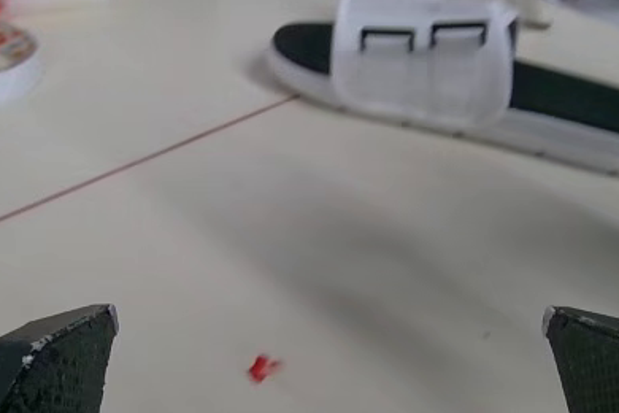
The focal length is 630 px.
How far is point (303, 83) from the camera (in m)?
0.396
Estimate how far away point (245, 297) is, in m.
0.262
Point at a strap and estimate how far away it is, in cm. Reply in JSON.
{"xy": [424, 61], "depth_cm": 36.3}
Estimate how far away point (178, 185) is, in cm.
31.8
